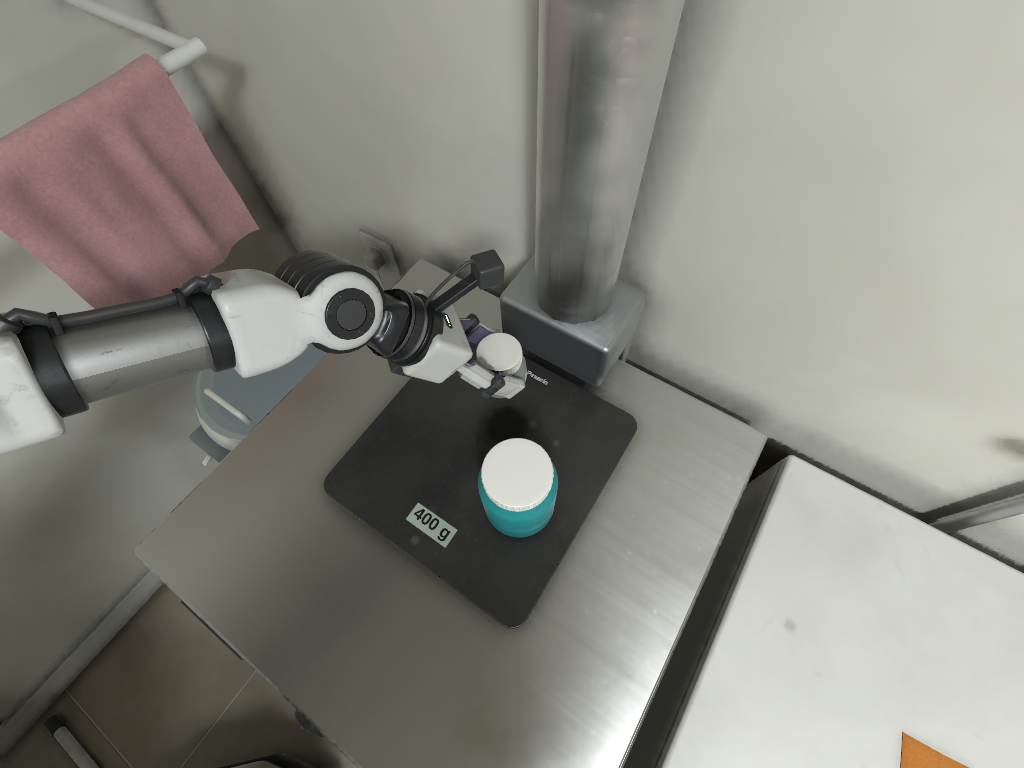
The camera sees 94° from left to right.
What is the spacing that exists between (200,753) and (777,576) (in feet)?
4.69

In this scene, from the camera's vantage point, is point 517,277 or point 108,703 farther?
point 108,703

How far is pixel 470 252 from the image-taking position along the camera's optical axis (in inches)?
30.25

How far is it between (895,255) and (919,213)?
0.04 metres

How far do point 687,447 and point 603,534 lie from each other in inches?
6.44

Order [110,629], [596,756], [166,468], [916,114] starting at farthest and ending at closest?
[110,629] → [166,468] → [596,756] → [916,114]

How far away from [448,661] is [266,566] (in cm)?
24.7

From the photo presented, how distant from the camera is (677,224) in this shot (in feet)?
1.65

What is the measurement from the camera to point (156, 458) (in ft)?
3.80

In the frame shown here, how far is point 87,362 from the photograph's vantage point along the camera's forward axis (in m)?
0.27

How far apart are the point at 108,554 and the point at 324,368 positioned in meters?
0.97

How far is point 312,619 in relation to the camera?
1.771 ft

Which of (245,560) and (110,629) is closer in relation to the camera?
(245,560)

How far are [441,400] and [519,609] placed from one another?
27.7cm

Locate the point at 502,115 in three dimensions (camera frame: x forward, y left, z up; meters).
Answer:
(0.524, 0.011, 0.298)

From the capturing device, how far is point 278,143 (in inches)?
33.56

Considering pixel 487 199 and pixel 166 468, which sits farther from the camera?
pixel 166 468

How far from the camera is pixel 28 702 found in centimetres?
117.0

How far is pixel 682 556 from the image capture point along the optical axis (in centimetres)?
56.0

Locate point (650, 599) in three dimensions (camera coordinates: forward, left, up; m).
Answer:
(0.539, -0.158, -0.245)

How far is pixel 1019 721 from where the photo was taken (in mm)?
475

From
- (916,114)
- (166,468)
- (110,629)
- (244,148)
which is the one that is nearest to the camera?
(916,114)

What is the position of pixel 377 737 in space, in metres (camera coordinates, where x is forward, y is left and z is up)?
(0.485, 0.138, -0.363)
